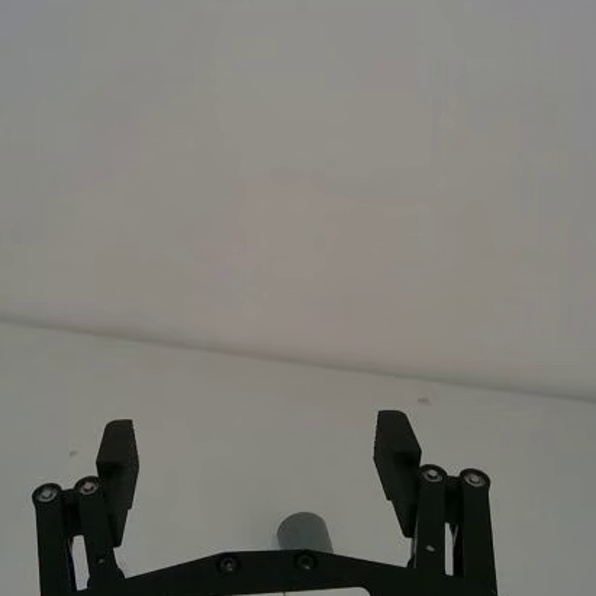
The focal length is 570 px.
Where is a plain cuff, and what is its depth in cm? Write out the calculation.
Location: (305, 532)
Edge pixels: (277, 532), (328, 532)
Size in pixels = 328 - 277 = 51 px
True size ≈ 2.7 cm
Distance from the camera = focal length · true size / size in pixels = 570 · 2.7 / 51 = 30.2 cm
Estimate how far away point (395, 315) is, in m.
0.480
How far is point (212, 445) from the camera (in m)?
0.395
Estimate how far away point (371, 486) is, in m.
0.366
